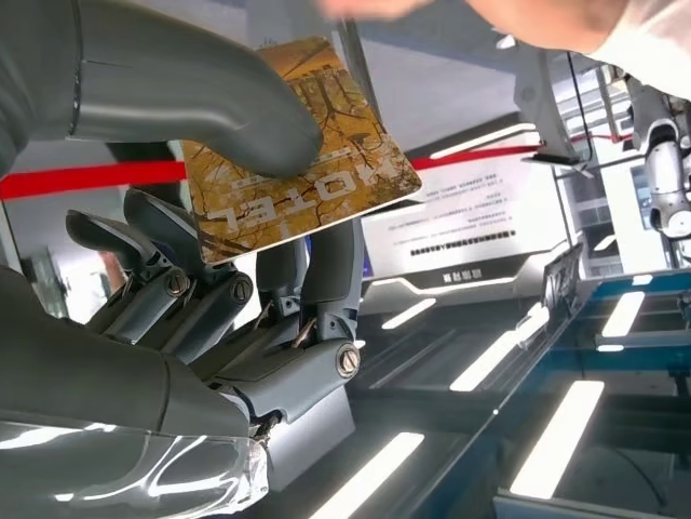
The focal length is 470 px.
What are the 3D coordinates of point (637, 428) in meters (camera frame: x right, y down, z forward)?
(1.787, 1.039, 2.951)

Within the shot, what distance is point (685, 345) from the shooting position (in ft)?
11.08

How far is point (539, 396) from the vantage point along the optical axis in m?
3.70

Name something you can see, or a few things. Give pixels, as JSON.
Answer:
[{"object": "brown room key card", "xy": [332, 181]}]

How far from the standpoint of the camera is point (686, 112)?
148.9 centimetres

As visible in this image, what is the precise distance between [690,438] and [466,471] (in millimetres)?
1275

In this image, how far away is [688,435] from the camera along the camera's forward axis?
278.4 cm

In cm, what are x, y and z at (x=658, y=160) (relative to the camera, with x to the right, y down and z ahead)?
(95.2, -30.1, 148.4)

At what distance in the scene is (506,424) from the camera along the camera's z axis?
3.25 meters

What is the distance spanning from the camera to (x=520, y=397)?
11.478 feet

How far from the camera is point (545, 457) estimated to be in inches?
103.51

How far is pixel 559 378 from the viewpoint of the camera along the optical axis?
390.0 centimetres
